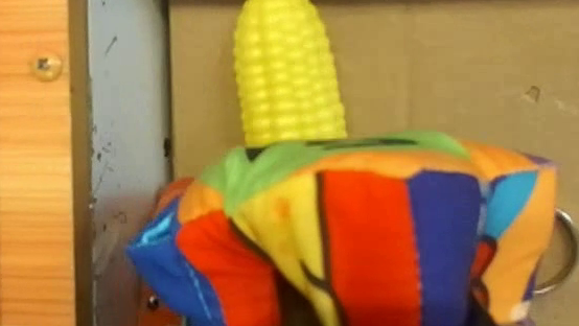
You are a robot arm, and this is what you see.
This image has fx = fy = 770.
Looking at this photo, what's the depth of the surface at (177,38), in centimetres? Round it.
It's roughly 28 centimetres from the lens.

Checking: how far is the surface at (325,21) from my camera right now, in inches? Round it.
11 inches from the camera.

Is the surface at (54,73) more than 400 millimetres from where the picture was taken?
nope

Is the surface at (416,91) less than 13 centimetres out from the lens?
nope

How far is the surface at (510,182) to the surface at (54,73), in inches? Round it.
Approximately 5 inches.

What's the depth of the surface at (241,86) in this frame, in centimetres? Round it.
26 centimetres from the camera.

